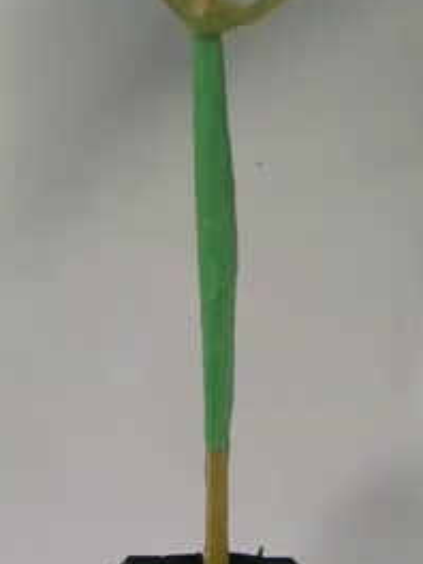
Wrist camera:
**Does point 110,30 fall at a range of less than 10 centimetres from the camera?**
nope

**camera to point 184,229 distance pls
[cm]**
15.7 centimetres, roughly.

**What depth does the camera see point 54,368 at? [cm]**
Roughly 16.3 centimetres.

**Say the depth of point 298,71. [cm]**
It's about 15.2 centimetres away.

